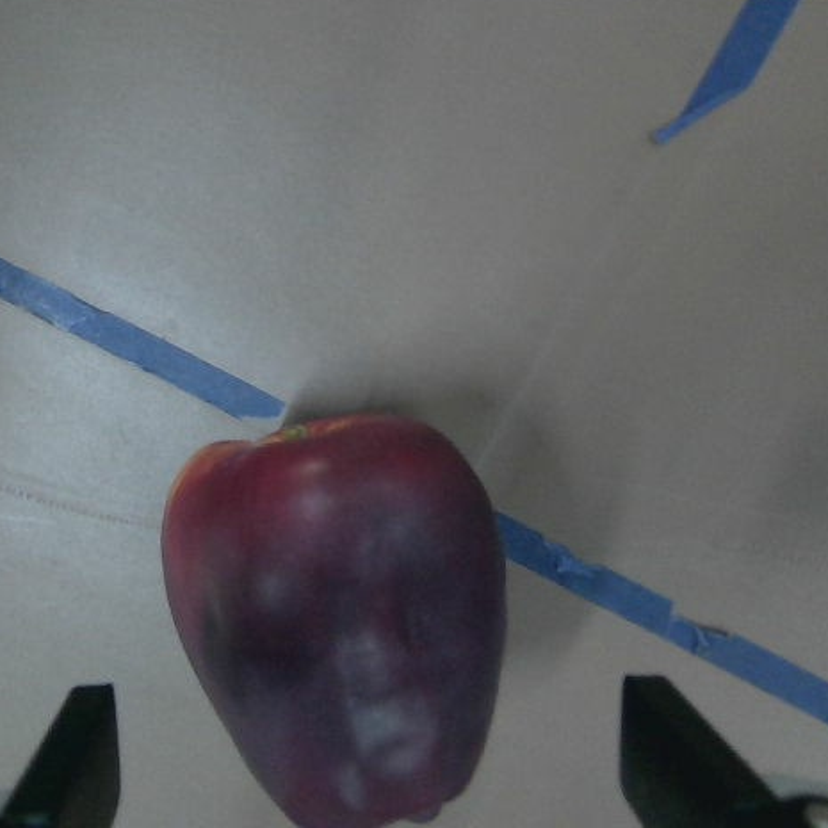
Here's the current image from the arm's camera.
how far do my fingers have to go to hit the dark red apple, each way
Measure in inches. Answer: left 0.2; up 1.1; back 0.0
